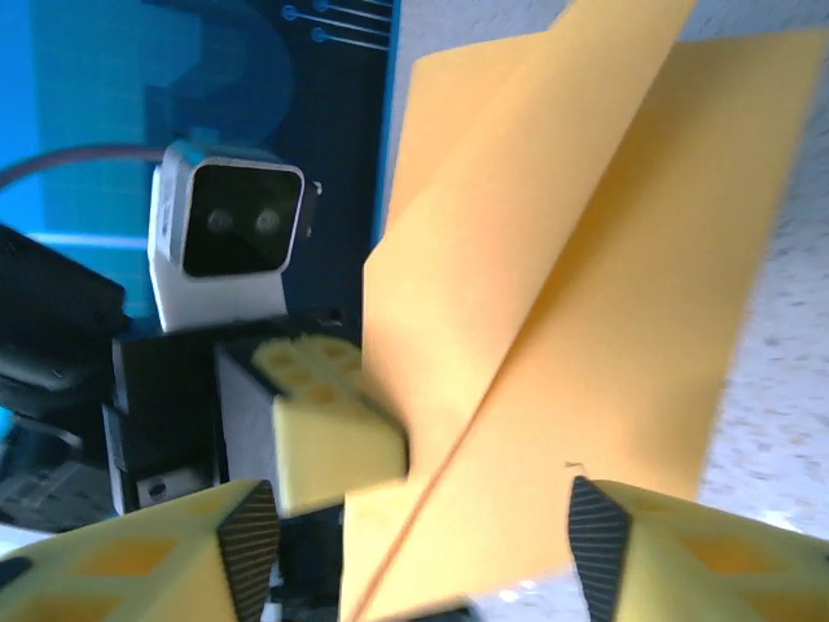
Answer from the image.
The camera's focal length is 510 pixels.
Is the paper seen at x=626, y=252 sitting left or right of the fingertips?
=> right
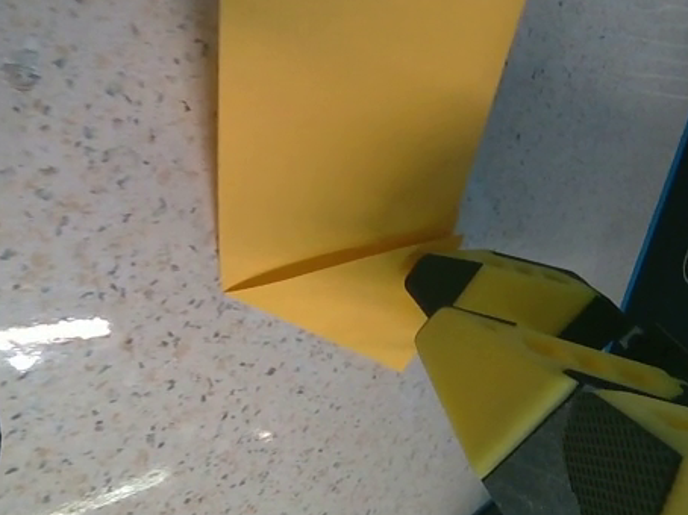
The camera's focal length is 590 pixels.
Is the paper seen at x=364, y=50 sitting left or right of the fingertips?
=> right
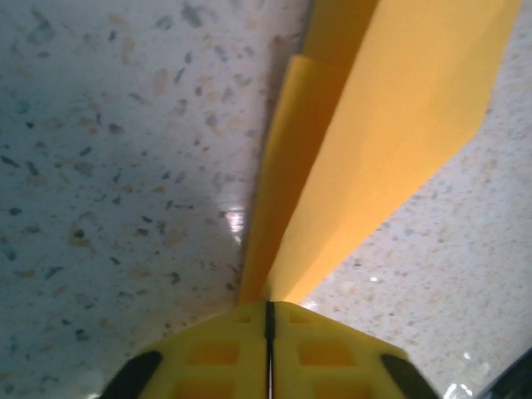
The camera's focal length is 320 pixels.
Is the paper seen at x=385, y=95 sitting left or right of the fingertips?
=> right
